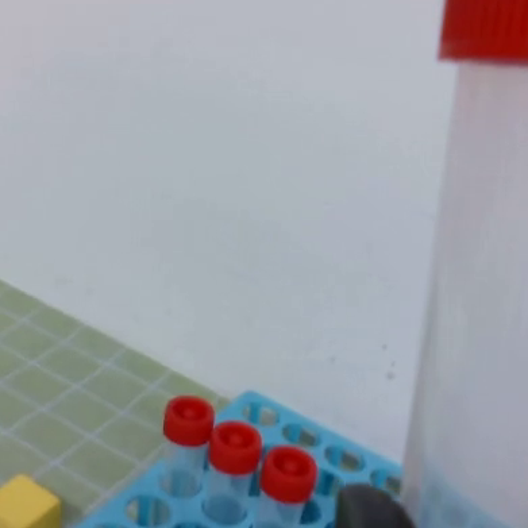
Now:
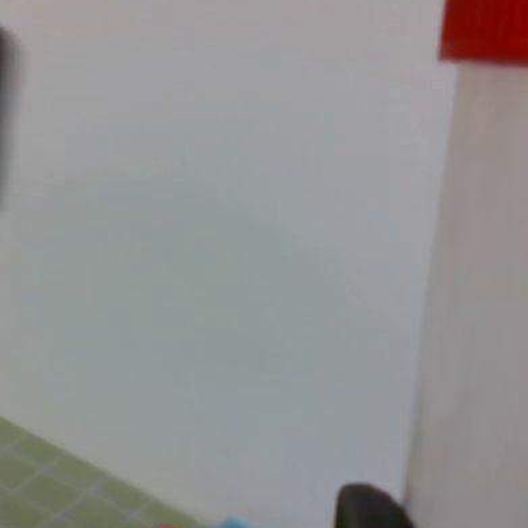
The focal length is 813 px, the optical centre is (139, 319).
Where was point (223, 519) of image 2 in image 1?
[242, 391]
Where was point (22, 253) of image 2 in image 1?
[37, 117]
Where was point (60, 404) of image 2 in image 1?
[78, 276]
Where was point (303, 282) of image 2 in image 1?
[335, 144]
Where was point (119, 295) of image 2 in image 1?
[139, 161]
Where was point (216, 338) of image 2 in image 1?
[241, 206]
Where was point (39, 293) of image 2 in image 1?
[56, 160]
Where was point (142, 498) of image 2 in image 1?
[162, 371]
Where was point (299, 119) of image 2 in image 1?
out of view
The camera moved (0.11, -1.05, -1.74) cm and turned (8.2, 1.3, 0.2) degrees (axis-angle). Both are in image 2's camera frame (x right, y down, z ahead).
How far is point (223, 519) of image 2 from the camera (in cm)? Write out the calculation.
In image 1: (242, 391)
Lens distortion: small
Without the rotation = (242, 391) rotated by (-8.2, -1.3, -0.2) degrees = (226, 510)
Disparity in y = 510 - 519 = -9 px, too small to triangulate
Depth ≈ 62.1 cm
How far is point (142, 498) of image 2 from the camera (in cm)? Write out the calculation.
In image 1: (162, 371)
Lens distortion: small
Without the rotation = (162, 371) rotated by (-8.2, -1.3, -0.2) degrees = (144, 490)
Disparity in y = 490 - 498 = -8 px, too small to triangulate
Depth ≈ 67.2 cm
